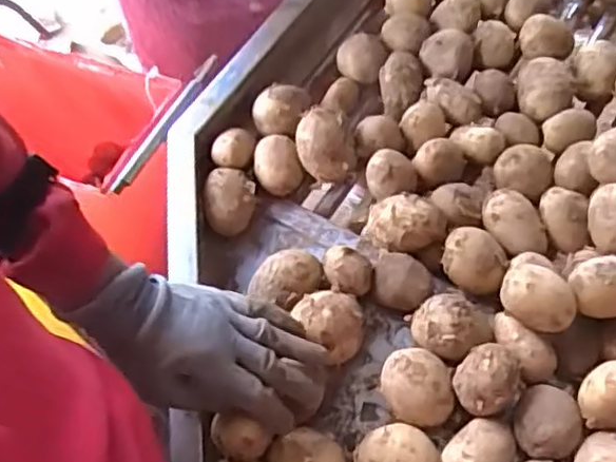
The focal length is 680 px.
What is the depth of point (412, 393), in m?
0.535
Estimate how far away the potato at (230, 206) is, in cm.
64.6
